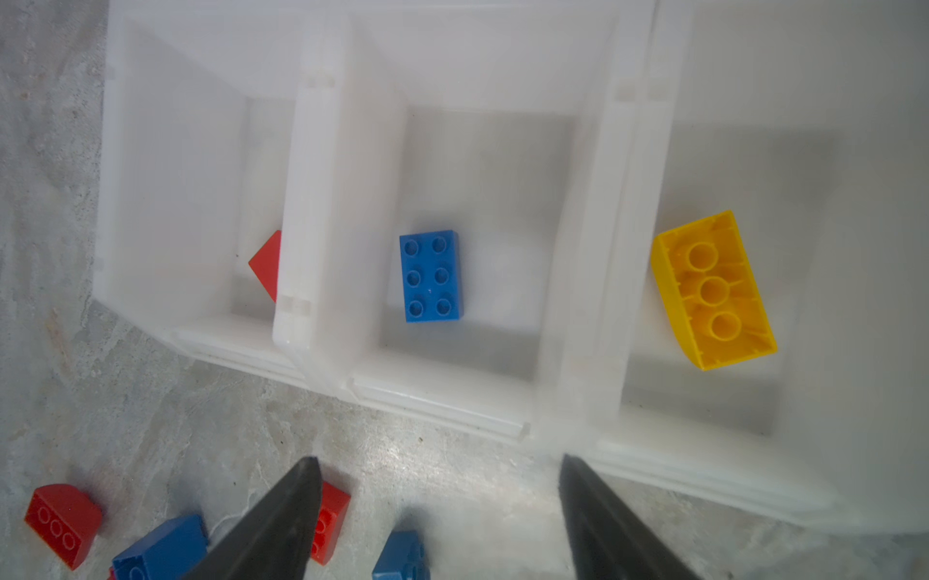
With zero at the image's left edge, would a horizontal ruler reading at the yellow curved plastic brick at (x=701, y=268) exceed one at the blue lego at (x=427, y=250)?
yes

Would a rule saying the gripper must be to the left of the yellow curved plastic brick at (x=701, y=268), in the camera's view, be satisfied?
yes

